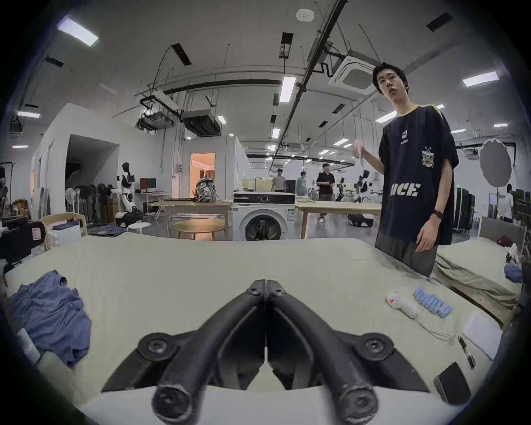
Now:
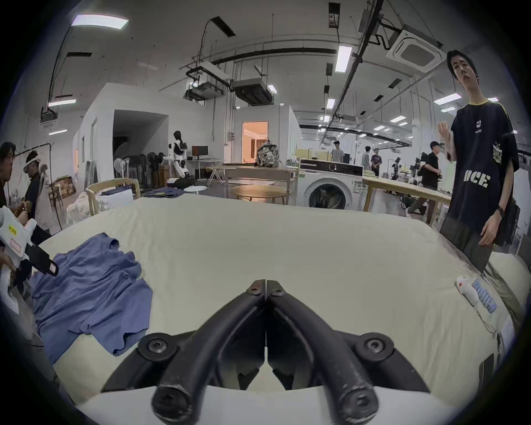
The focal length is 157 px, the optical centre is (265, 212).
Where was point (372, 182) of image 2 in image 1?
[305, 208]
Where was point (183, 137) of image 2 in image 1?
[130, 169]
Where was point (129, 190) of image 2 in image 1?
[77, 226]
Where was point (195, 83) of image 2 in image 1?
[148, 111]
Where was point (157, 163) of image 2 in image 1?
[106, 195]
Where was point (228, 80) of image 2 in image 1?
[178, 111]
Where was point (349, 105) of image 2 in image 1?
[295, 133]
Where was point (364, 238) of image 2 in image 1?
[282, 269]
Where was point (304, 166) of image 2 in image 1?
[236, 200]
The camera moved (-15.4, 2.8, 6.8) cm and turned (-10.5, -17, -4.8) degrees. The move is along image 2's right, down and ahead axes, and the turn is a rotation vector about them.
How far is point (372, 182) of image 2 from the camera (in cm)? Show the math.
Same point in image 1: (305, 208)
Lens distortion: too large to triangulate
Depth by eye ≈ 118.6 cm
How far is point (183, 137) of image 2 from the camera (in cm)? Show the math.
Same point in image 1: (130, 169)
Lens distortion: too large to triangulate
Depth by eye ≈ 448.3 cm
